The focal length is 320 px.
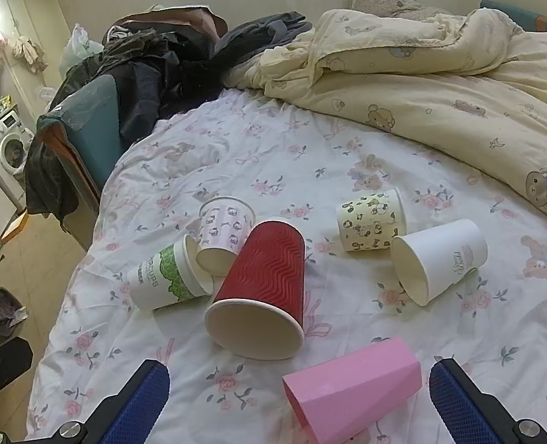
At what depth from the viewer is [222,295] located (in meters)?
0.249

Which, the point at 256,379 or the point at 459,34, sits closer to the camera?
the point at 256,379

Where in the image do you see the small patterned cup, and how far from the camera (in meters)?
(222, 234), 0.340 meters

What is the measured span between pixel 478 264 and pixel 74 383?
17.85 inches

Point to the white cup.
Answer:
[438,259]

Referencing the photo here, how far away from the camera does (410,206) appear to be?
0.365 m

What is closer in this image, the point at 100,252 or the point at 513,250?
the point at 513,250

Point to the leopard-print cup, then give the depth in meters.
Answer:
(371, 220), 0.313 meters

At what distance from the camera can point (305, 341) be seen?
0.906ft

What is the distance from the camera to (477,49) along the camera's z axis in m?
0.464

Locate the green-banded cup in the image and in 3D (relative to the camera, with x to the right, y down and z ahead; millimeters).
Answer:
(168, 271), at (-108, 48, 310)

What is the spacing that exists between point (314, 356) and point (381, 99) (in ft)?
1.391

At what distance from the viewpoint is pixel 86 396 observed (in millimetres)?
270

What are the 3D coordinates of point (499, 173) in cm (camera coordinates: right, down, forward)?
(29.7, -7.8, 34.3)

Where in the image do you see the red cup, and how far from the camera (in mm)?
(257, 287), 246 mm

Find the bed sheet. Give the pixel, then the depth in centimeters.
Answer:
(543, 341), 19.7 centimeters

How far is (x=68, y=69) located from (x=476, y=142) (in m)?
1.316

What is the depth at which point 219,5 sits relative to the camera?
4.160 ft

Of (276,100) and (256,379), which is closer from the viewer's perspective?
(256,379)

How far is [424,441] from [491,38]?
739mm

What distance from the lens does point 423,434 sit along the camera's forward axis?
18.3 centimetres

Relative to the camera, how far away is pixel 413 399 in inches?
8.24

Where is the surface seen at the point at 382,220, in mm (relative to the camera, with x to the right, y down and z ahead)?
(110, -3, 309)
